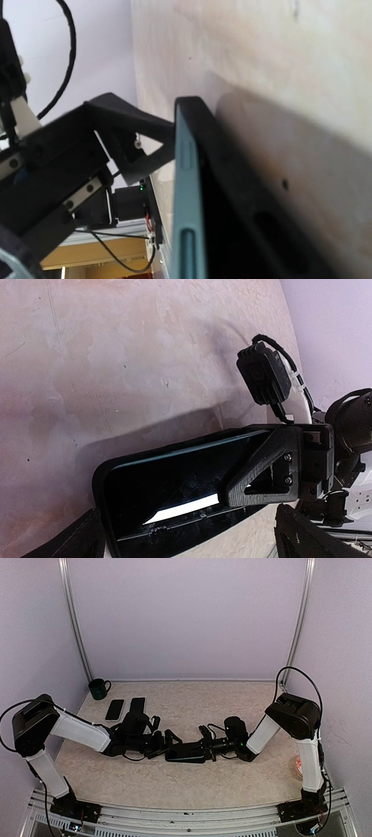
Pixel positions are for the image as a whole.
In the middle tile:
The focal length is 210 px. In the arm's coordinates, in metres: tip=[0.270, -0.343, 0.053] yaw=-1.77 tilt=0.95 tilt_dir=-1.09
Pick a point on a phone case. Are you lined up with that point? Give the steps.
Phone case: pixel (100, 479)
Spot straight below the gripper: (158, 509)
Gap right in the image ≈ -0.031 m
Gap up in the image ≈ 0.020 m
Image right, in the arm's axes = (cos(yaw), sin(yaw)) = (cos(-1.77), sin(-1.77)) = (-0.198, -0.980)
Image up, in the arm's axes = (-sin(yaw), cos(yaw)) = (0.980, -0.198)
Move = gap right × image right + gap up × image up = -0.031 × (-0.198, -0.980) + 0.020 × (0.980, -0.198) = (0.026, 0.026) m
Target = tip + move = (0.270, -0.343) + (0.026, 0.026) = (0.296, -0.317) m
Length of the move = √(0.026² + 0.026²) = 0.037 m
Lined up (within 0.02 m)? 0.037 ≥ 0.02, so no
